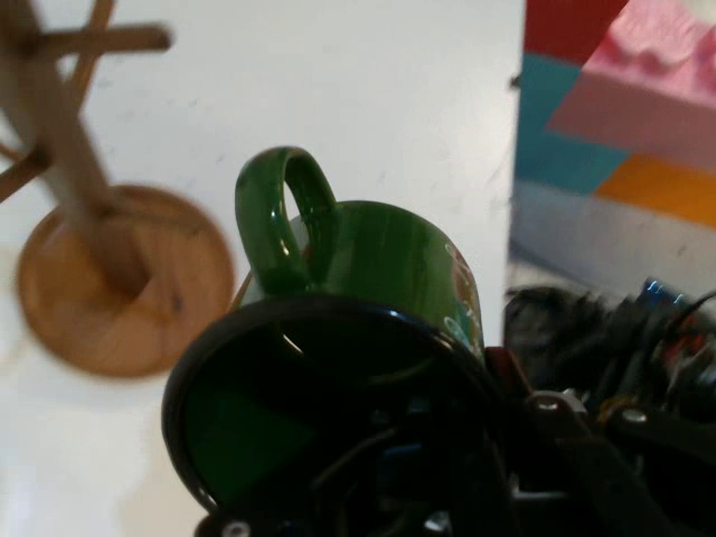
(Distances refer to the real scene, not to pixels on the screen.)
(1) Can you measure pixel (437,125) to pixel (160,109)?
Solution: approx. 231 millimeters
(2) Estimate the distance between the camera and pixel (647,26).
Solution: approx. 949 millimeters
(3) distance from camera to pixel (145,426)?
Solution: approx. 464 millimeters
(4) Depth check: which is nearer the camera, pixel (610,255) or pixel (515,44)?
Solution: pixel (515,44)
